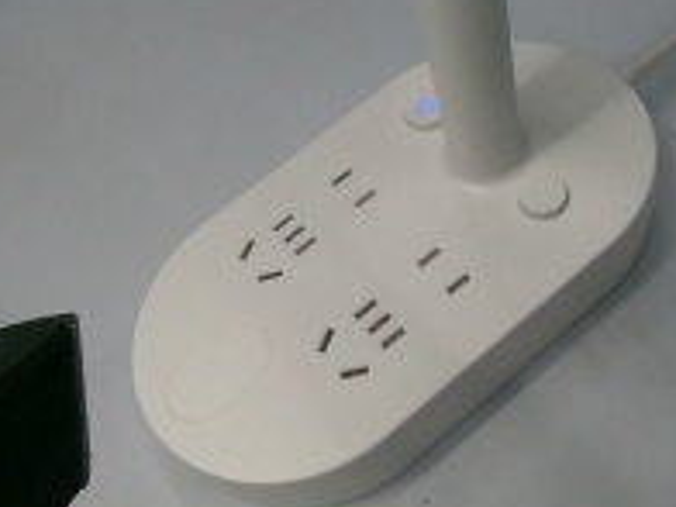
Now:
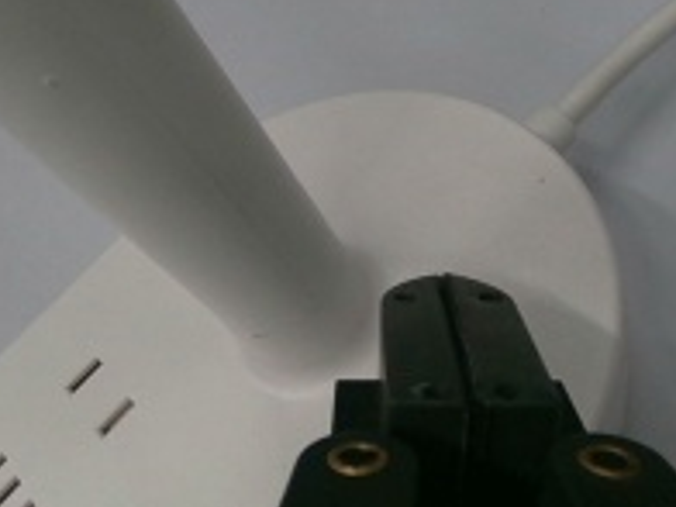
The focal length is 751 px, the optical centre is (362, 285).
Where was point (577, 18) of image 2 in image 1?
[643, 18]
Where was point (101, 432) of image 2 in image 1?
[356, 205]
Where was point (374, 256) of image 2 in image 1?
[529, 130]
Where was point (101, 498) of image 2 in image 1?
[360, 236]
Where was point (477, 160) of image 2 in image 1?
[585, 85]
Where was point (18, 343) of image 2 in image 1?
[295, 158]
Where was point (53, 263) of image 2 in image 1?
[274, 129]
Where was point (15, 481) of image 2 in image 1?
[302, 227]
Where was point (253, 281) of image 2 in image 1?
[484, 116]
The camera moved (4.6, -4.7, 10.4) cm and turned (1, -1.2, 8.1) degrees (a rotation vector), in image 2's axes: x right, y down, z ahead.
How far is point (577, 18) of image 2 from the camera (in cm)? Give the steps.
Match in image 1: (643, 18)
Lens distortion: small
With the camera's turn undone = (643, 18) rotated by (-1, 1.2, -8.1) degrees = (619, -7)
Parallax in x = 619 - 577 = 42 px
Pixels from centre = 619 - 362 = 257 px
Depth = (focal length × move right - pixels from centre × move ahead) / parallax = (751 × 4.6 - 257 × 10.4) / 42 = (3454.6 - 2672.8) / 42 = 781.8 / 42 = 18.6 cm
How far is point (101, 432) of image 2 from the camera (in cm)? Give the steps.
Match in image 1: (356, 205)
Lens distortion: small
With the camera's turn undone = (356, 205) rotated by (-1, 1.2, -8.1) degrees = (361, 219)
Parallax in x = 361 - 101 = 260 px
Pixels from centre = 361 - 362 = -1 px
Depth = (focal length × move right - pixels from centre × move ahead) / parallax = (751 × 4.6 - (-1) × 10.4) / 260 = (3454.6 - (-10.4)) / 260 = 3465 / 260 = 13.3 cm
